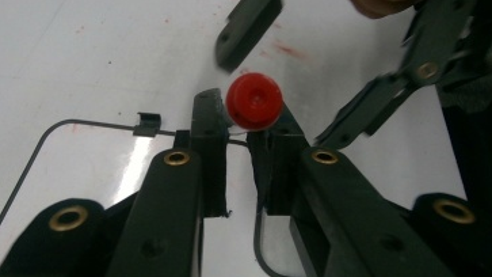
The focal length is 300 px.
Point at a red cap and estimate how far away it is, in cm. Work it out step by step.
Position in the image: (255, 101)
Edge pixels: (254, 72), (254, 129)
Size in the image = 129 - 72 = 57 px
True size ≈ 1.4 cm
Depth = focal length · true size / size in the image = 300 · 1.4 / 57 = 7.4 cm
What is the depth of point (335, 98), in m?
0.23
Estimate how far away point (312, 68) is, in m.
0.24
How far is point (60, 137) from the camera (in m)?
0.21
